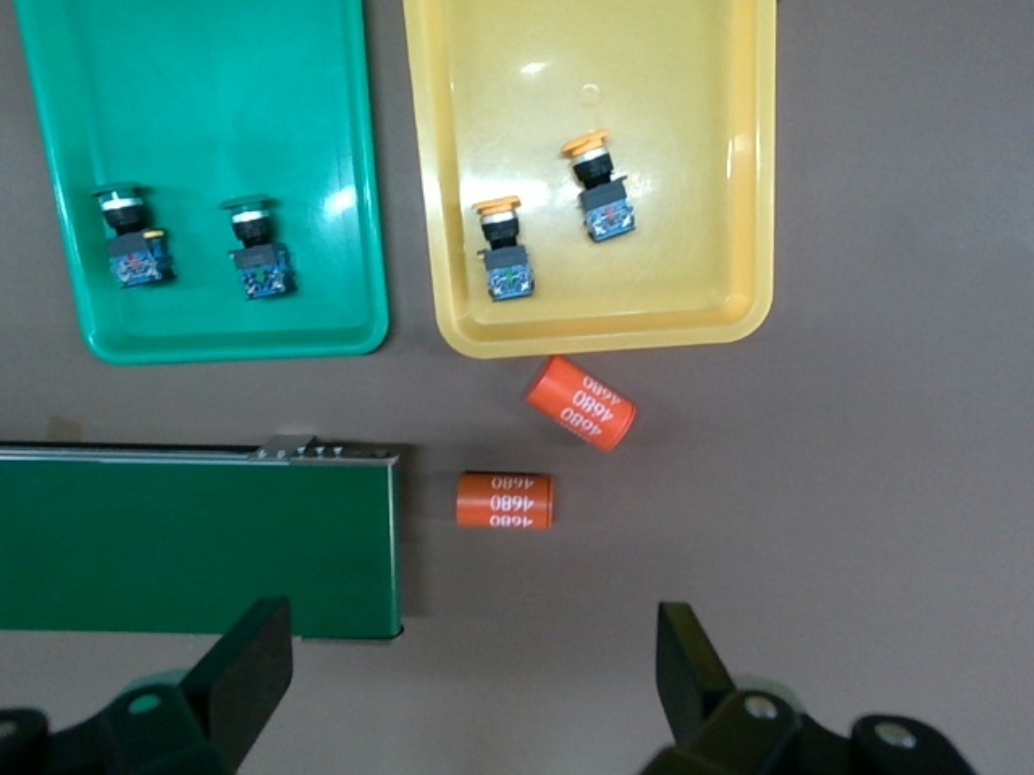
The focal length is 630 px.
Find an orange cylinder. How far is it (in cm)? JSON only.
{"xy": [566, 394], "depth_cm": 49.9}
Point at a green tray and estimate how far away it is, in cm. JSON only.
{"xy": [205, 100], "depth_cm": 48.9}
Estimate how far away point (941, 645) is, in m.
0.581
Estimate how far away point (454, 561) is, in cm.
57.1
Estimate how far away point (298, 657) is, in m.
0.594
